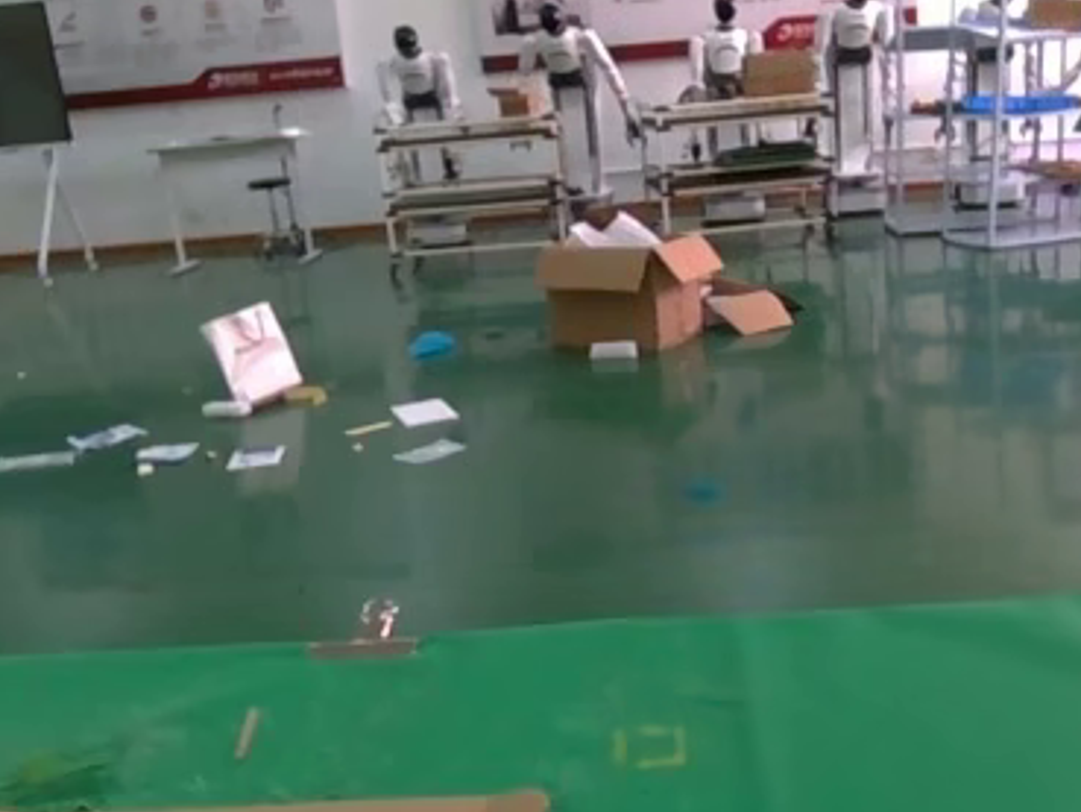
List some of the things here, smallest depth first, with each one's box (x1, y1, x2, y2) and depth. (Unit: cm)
1. white paper bag: [202, 302, 302, 405], 397.5 cm
2. metal rack: [642, 94, 835, 235], 661.1 cm
3. metal rack: [375, 114, 568, 270], 678.5 cm
4. white humanoid robot: [519, 0, 642, 202], 691.9 cm
5. white humanoid robot: [378, 26, 463, 185], 692.2 cm
6. white desk: [152, 126, 319, 276], 694.9 cm

